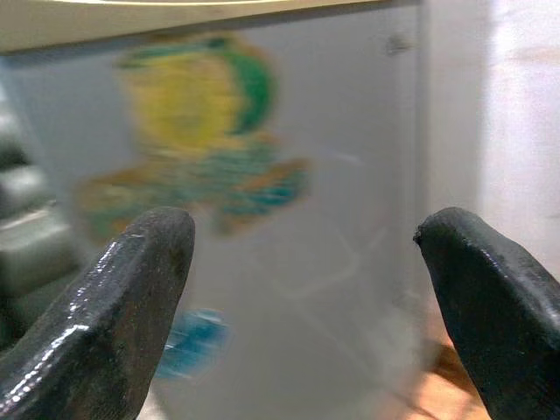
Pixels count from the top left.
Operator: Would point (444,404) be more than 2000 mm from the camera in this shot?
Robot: nope
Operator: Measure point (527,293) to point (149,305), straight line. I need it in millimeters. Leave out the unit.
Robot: 73
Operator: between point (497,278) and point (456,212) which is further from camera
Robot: point (456,212)
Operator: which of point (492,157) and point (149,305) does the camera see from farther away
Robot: point (492,157)
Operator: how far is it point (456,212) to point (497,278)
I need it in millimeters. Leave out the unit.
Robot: 27
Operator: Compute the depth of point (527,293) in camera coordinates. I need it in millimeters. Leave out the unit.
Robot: 63
